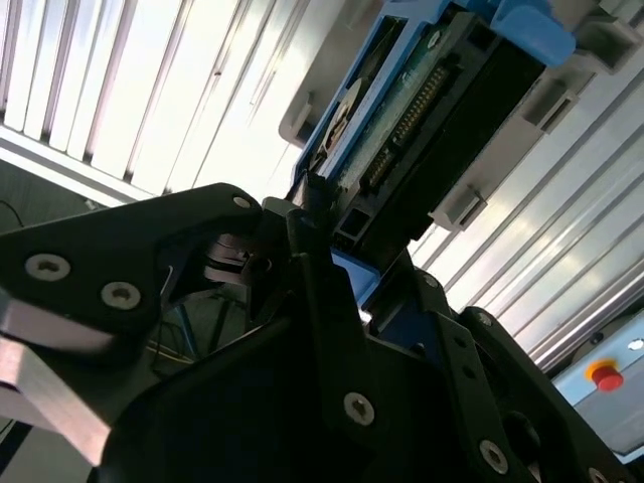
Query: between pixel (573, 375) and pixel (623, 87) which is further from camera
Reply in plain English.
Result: Farther: pixel (573, 375)
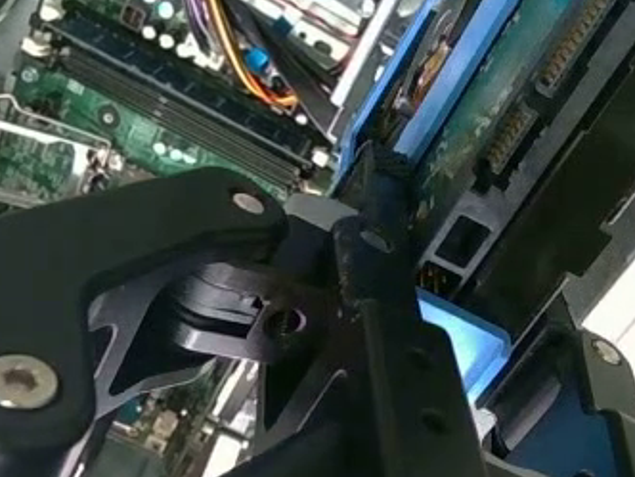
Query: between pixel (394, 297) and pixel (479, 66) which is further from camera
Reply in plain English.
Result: Farther: pixel (479, 66)
